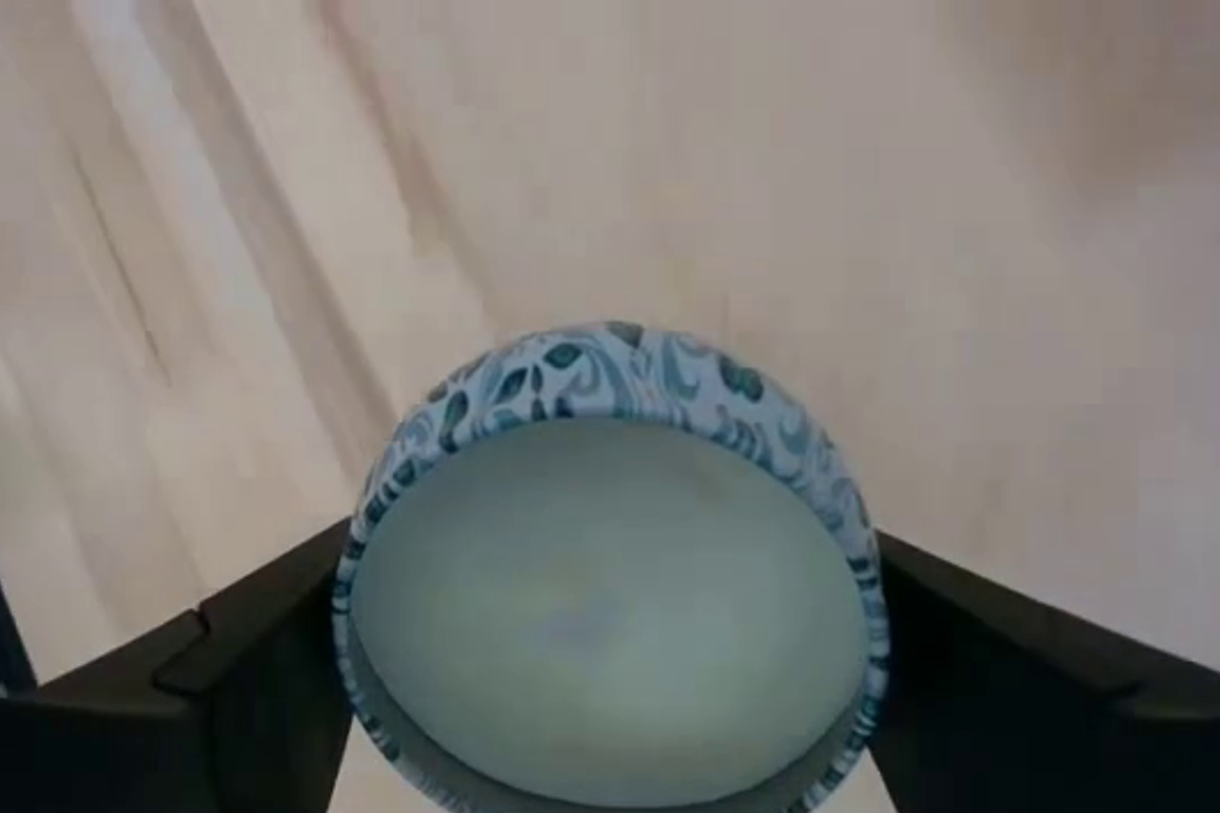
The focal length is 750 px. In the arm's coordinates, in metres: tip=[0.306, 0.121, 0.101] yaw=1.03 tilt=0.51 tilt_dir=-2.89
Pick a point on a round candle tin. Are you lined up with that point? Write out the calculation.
Round candle tin: pixel (610, 609)
Spot straight below the gripper: (692, 484)
Offset right in the image ≈ 0.007 m, after correcting for the viewing angle (in raw pixels, the point is left of the landing spot)
Offset up in the image ≈ -0.005 m
Image right, in the arm's axes = (cos(yaw), sin(yaw)) = (cos(1.03), sin(1.03)) = (0.515, 0.857)
Image up, in the arm's axes = (-sin(yaw), cos(yaw)) = (-0.857, 0.515)
Move = offset right · image right + offset up · image up = 0.007 · (0.515, 0.857) + (-0.005) · (-0.857, 0.515) = (0.008, 0.003) m
Goal = tip + move = (0.306, 0.121) + (0.008, 0.003) = (0.314, 0.124) m
Distance to move = √(0.008² + 0.003²) = 0.009 m
Lined up (within 0.02 m)? 0.009 < 0.02, so yes
